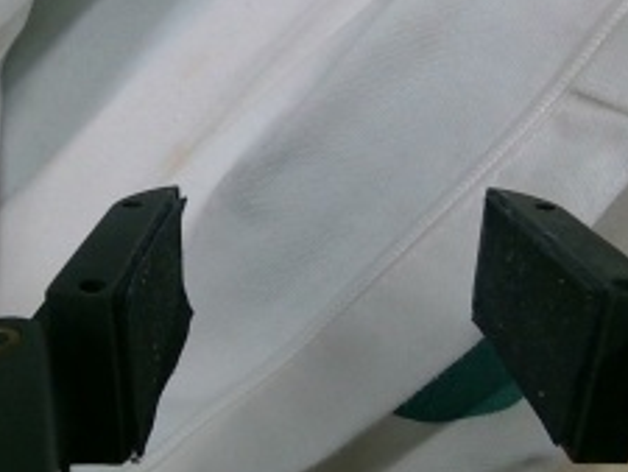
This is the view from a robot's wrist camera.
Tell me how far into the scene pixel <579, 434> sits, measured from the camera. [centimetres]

7.9

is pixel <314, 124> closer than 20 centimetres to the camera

Yep

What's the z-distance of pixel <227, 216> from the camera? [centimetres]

15.3

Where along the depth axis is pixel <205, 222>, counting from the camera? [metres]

0.156

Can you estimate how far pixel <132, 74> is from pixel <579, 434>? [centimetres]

16.6

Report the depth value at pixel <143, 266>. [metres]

0.082

